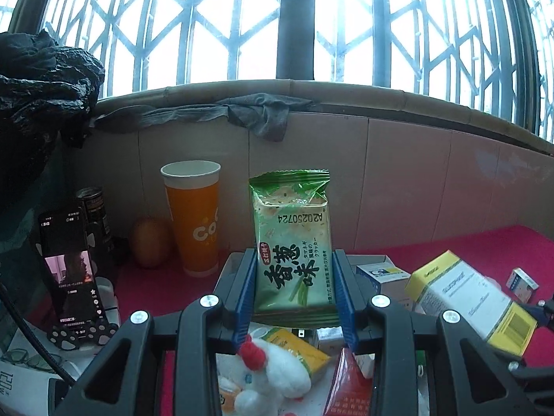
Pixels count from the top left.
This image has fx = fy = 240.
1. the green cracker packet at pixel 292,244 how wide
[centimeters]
~4 cm
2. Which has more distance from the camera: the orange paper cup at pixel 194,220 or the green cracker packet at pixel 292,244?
the orange paper cup
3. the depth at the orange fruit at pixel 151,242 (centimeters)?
~32 cm
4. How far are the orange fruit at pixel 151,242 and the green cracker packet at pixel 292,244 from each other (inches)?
~12 in
